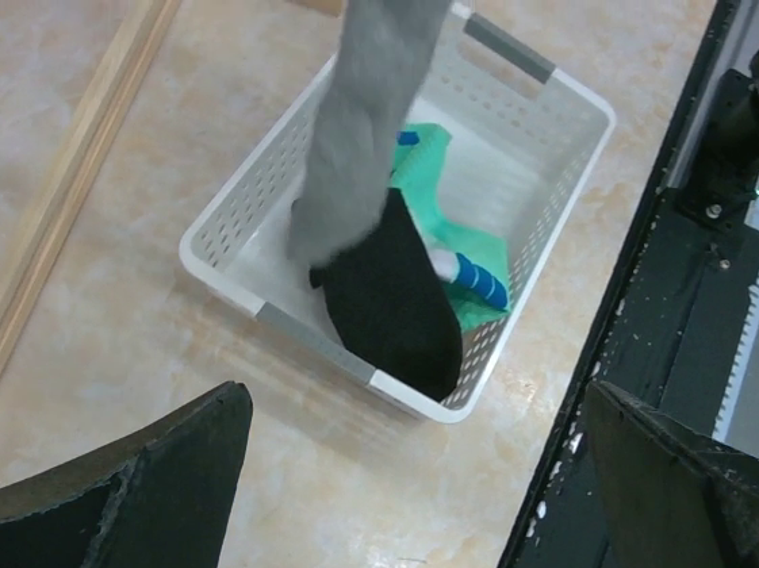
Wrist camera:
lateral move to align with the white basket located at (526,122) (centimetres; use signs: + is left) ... -10
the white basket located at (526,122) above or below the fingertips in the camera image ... above
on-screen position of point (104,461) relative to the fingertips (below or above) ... below
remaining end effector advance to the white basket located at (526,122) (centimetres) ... 38
